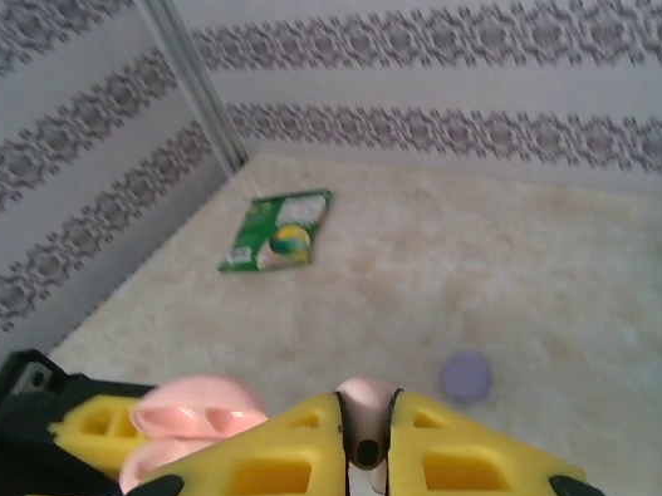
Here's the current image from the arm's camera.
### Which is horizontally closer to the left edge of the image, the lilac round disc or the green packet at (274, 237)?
the green packet

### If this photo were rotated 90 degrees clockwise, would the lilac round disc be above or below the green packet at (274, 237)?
below

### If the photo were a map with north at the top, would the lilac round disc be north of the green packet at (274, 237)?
no

